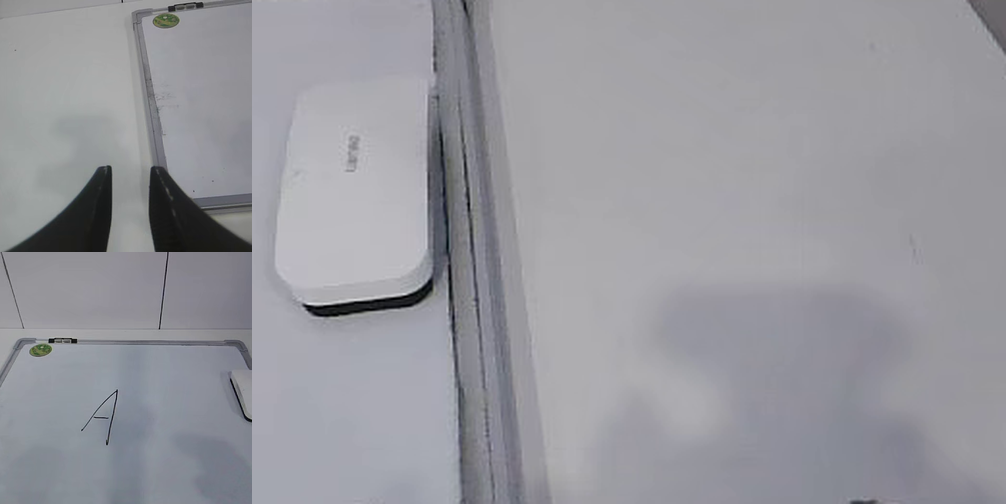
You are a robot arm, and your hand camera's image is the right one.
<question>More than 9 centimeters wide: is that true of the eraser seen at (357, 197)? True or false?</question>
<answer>False</answer>
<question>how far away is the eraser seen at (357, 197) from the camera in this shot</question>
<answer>It's roughly 39.4 centimeters from the lens.</answer>
